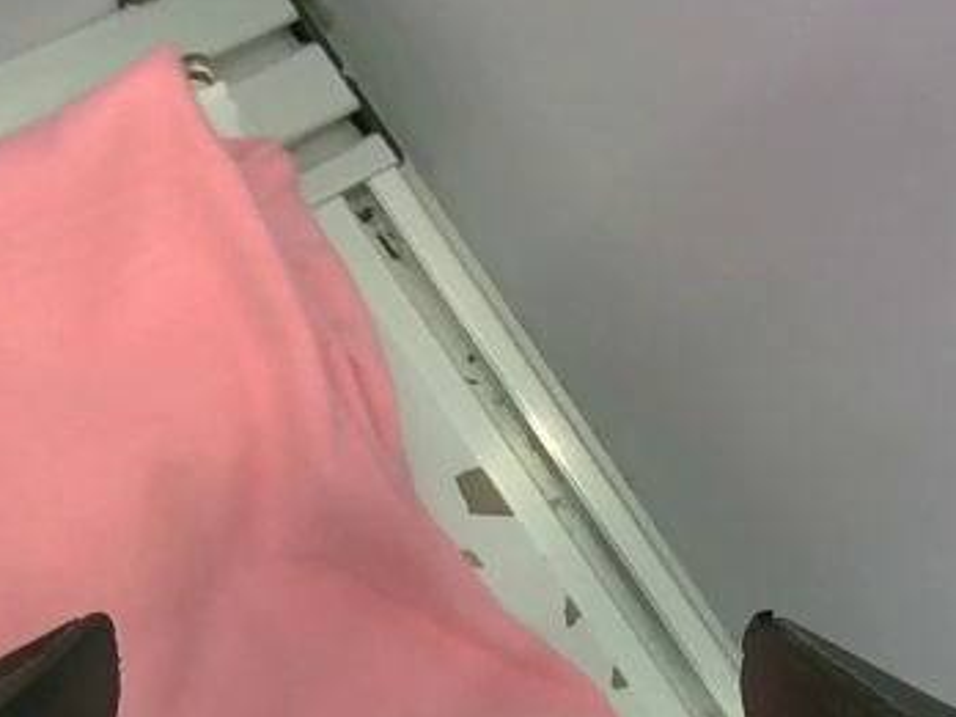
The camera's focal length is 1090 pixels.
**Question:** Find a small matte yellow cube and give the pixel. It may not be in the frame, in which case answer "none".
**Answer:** none

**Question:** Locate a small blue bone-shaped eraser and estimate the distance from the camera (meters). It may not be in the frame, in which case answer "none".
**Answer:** none

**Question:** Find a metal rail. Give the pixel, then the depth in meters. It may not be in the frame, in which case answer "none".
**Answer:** column 498, row 391, 0.284 metres

